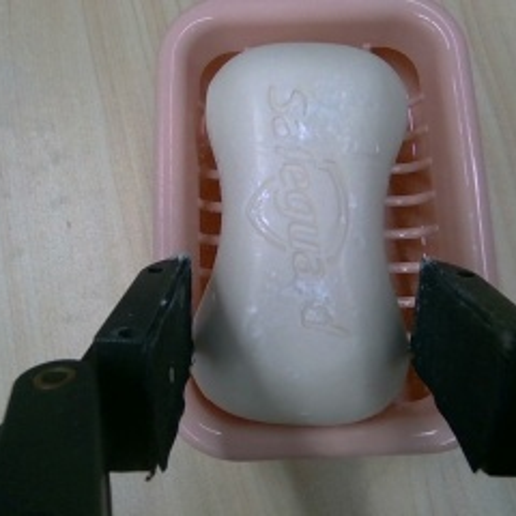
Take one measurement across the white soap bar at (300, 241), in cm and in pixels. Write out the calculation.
Physical size ≈ 9.0 cm
Opposite edges: (300, 44), (300, 422)
Size in the image = 422 - 44 = 378 px
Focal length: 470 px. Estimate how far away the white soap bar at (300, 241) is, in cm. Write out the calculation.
Depth = focal length · physical size / size in the image = 470 · 9.0 / 378 = 11.2 cm
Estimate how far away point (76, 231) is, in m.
0.15
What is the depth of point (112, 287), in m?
0.15
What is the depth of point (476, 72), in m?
0.16
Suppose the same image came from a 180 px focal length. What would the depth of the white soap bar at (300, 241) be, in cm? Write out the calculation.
Depth = focal length · physical size / size in the image = 180 · 9.0 / 378 = 4.3 cm
